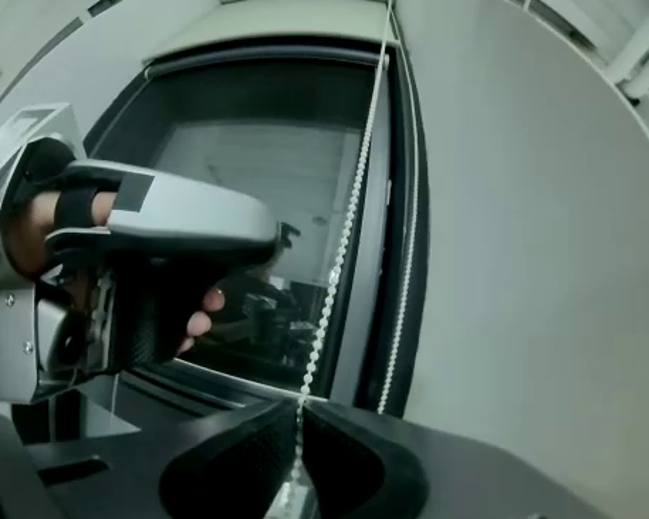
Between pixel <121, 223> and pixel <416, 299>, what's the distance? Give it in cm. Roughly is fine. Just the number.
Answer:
26
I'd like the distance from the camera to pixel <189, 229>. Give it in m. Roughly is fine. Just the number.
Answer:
0.08
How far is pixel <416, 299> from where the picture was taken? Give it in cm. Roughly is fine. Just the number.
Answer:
24
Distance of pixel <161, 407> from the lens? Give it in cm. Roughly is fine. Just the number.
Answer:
22
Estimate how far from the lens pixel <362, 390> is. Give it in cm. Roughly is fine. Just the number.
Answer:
24
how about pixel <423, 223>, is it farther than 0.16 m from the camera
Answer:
yep
